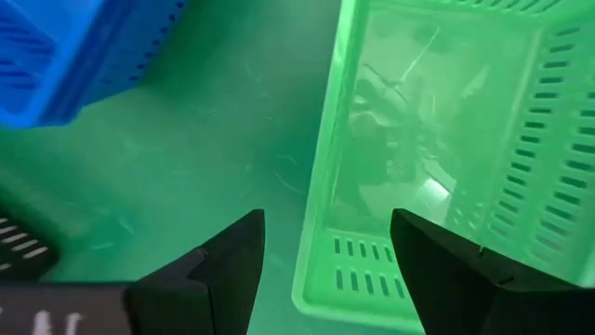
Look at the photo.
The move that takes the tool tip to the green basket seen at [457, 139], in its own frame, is 7.4 centimeters right, 1.5 centimeters up and 6.0 centimeters forward.
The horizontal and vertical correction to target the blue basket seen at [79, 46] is 7.8 centimeters left and 5.9 centimeters up.
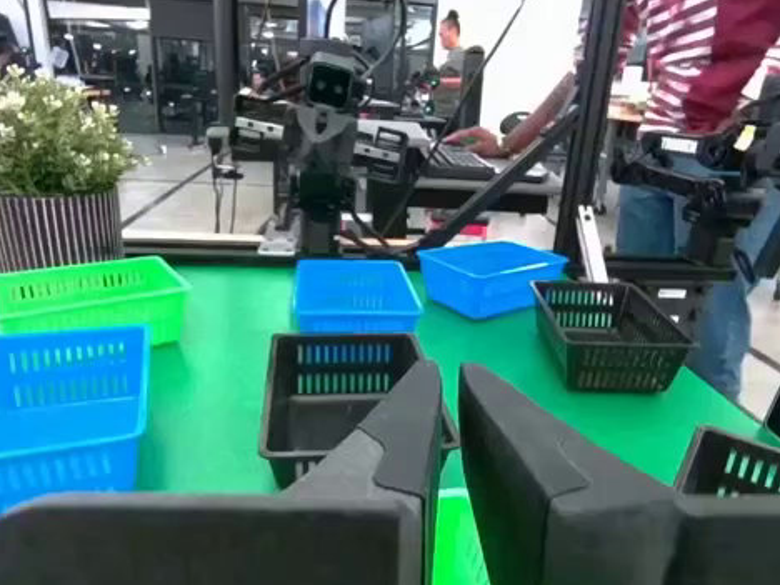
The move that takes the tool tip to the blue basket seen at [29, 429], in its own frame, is 25.9 centimeters left, 15.0 centimeters down and 21.0 centimeters forward.
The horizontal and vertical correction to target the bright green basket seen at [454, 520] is 1.5 centimeters right and 12.5 centimeters down.
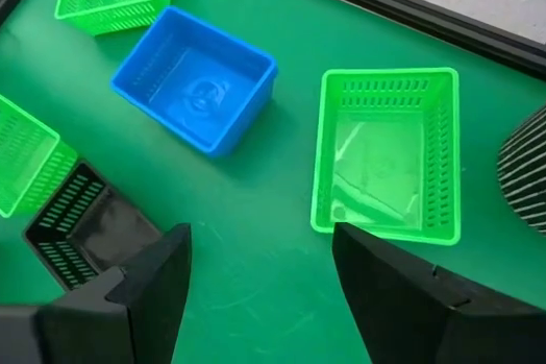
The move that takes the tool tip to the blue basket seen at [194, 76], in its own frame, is 5.4 centimeters left, 2.8 centimeters up and 33.3 centimeters forward.
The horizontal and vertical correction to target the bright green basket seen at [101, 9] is 17.3 centimeters left and 10.7 centimeters up.
